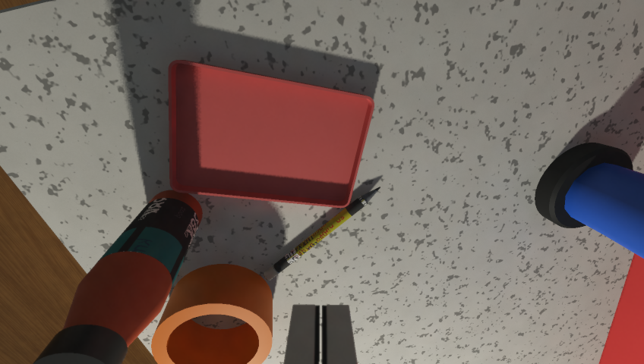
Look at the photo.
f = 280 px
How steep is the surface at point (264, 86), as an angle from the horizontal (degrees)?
0
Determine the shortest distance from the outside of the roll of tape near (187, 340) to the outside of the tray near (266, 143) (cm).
8
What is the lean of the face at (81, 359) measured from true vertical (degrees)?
90
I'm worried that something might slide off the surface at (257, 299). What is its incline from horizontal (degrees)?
90
